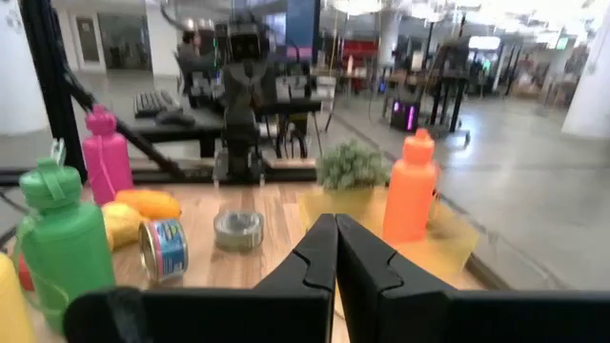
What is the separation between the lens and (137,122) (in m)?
0.998

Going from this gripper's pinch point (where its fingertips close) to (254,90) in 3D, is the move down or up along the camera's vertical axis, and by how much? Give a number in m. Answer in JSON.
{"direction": "up", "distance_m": 0.128}

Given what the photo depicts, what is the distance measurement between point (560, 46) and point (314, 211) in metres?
6.593

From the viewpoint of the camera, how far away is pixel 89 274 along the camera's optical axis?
333 millimetres

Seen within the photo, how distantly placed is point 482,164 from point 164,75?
454.2cm

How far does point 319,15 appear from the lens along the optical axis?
94.3 centimetres

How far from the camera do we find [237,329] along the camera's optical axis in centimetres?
3.7

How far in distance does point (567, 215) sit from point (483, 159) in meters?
1.422

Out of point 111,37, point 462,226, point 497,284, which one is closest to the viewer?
point 497,284

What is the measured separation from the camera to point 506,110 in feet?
18.809

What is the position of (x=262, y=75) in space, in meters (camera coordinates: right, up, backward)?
(-0.060, 0.137, -0.436)

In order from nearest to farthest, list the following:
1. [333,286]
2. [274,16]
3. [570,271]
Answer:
[333,286], [274,16], [570,271]

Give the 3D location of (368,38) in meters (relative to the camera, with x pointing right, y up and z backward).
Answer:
(1.076, 2.305, -5.289)

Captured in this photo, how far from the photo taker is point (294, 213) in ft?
2.084

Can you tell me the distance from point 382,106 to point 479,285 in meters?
5.415

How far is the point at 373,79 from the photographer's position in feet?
18.140

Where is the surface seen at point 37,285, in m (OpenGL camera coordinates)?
(-0.277, -0.116, -0.318)

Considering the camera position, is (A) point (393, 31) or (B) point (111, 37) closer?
(B) point (111, 37)

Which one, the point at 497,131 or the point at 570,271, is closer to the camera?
the point at 570,271

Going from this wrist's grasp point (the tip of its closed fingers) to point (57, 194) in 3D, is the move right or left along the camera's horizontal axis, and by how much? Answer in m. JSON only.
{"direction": "left", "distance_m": 0.249}

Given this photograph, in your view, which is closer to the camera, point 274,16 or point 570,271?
point 274,16

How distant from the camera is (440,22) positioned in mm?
5136

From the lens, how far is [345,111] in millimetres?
5542

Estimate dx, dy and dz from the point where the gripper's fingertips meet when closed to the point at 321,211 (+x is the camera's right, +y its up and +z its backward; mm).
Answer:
(21, -54, -488)

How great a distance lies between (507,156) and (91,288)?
4784 mm

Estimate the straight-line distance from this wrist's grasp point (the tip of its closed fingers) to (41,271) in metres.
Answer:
0.348

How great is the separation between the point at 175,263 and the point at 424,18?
19.180ft
